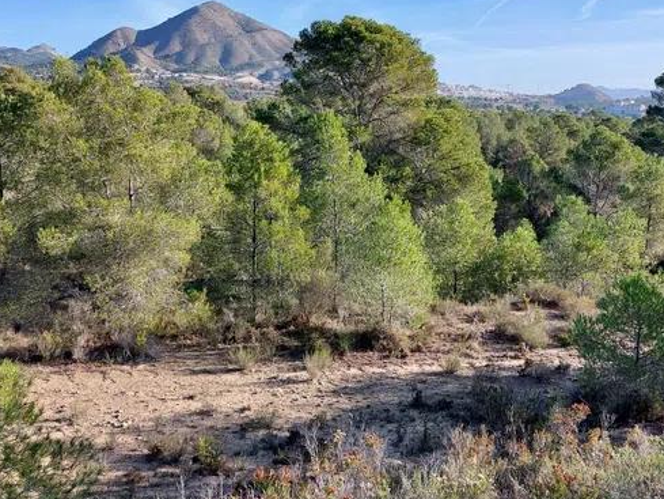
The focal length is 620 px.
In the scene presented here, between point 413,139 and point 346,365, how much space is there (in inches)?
421

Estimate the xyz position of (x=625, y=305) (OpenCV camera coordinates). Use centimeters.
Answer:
(413, 79, 881)

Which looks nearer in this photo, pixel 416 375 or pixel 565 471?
pixel 565 471

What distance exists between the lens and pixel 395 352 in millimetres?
12980

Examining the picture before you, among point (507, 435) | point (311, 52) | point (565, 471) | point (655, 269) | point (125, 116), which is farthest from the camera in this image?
point (655, 269)

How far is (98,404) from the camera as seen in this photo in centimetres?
1047

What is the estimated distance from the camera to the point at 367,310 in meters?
13.7

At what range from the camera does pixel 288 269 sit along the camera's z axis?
13652mm

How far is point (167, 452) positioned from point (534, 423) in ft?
16.7

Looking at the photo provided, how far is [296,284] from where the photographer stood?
14.0 m

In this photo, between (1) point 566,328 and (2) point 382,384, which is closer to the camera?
(2) point 382,384

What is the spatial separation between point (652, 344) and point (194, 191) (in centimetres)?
1056

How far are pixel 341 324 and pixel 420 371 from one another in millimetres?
2604

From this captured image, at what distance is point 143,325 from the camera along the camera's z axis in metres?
13.1

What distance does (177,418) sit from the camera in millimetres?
9899

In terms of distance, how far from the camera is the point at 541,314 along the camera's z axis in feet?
48.4

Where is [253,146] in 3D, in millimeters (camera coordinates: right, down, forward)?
(-1725, -2253, 13600)

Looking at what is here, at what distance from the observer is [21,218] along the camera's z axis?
44.4ft

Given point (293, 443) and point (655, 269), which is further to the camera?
point (655, 269)

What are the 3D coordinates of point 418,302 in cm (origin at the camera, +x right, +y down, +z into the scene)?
(186, 114, 1334)

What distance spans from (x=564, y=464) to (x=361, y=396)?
5.21 m

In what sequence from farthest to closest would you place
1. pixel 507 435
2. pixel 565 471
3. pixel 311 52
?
pixel 311 52 > pixel 507 435 > pixel 565 471

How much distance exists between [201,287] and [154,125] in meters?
4.20
